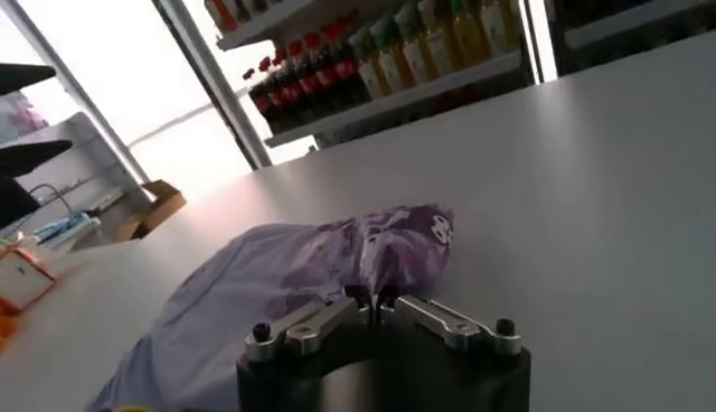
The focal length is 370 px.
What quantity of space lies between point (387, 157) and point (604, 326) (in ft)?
1.150

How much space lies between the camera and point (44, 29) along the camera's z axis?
2400 mm

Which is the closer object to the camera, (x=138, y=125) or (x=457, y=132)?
(x=457, y=132)

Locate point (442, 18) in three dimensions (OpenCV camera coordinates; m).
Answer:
(0.211, -0.503, 0.967)

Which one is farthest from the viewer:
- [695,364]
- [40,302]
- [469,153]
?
[40,302]

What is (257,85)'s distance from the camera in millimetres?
1260

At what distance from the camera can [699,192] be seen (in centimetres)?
22.7

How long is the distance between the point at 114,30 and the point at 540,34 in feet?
8.013

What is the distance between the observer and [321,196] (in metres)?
0.486

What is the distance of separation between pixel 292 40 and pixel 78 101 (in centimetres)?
222.9

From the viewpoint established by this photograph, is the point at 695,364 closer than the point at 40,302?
Yes

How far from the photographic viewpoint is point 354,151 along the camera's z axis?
581 mm

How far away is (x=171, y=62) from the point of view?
2.181m

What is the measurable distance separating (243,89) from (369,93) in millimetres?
1197

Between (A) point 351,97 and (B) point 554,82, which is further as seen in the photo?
(A) point 351,97

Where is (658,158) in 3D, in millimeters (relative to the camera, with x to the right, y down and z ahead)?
(216, -38, 268)

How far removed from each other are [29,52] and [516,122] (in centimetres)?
335.6

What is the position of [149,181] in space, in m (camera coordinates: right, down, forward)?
(-1.646, -0.221, 2.853)

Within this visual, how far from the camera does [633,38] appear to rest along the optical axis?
97.0 cm

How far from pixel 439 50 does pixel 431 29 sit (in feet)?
0.188

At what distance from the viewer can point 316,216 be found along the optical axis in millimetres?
443

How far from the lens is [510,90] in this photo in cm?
115.4

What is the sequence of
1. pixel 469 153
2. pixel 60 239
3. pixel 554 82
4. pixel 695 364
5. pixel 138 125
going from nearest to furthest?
pixel 695 364
pixel 469 153
pixel 554 82
pixel 60 239
pixel 138 125
